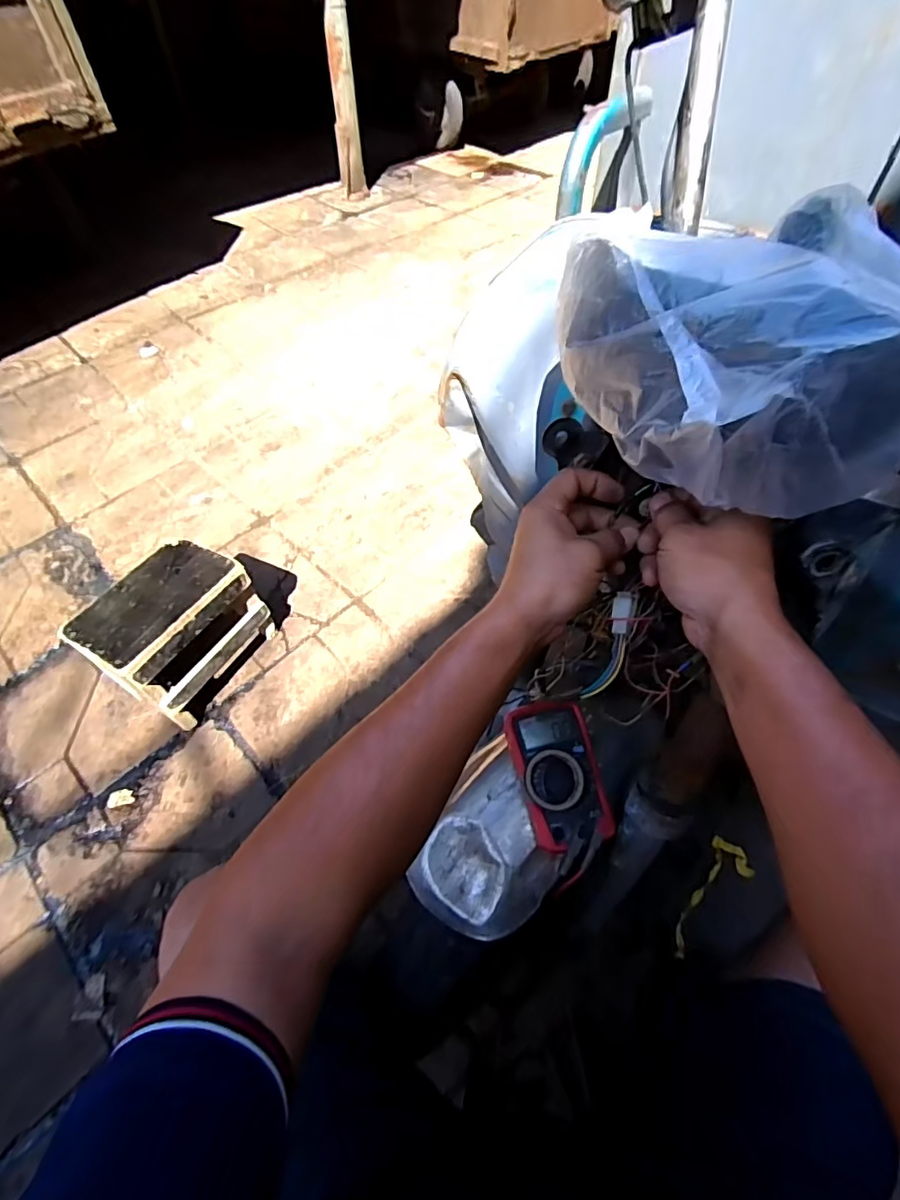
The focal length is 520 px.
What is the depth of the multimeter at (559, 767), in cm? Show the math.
Endpoints: (524, 705), (569, 852)
True span ≈ 14.4 cm
Span in pixels = √((569 − 524)² + (852 − 705)²) = 154 px
Distance from the camera = focal length × true span / span in pixels = 520 × 14.4 / 154 = 48.6 cm
